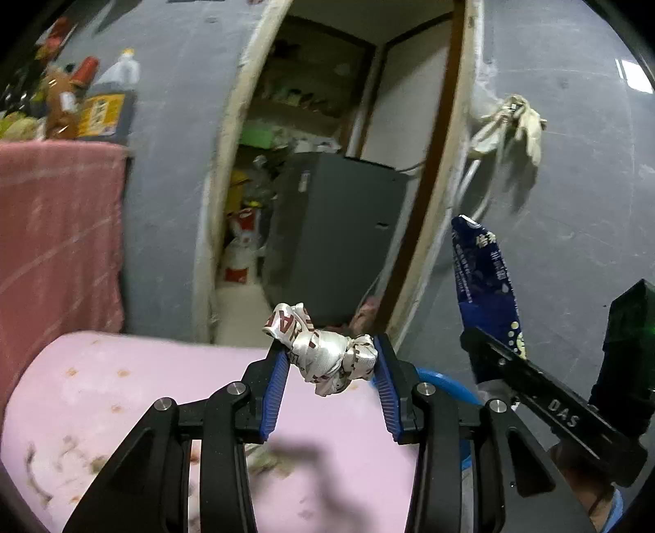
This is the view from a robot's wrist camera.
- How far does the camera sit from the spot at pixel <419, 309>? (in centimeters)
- 94 centimeters
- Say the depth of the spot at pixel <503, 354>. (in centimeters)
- 12 centimeters
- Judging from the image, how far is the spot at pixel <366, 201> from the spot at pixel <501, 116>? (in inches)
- 28 inches
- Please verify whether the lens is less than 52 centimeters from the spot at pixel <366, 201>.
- no
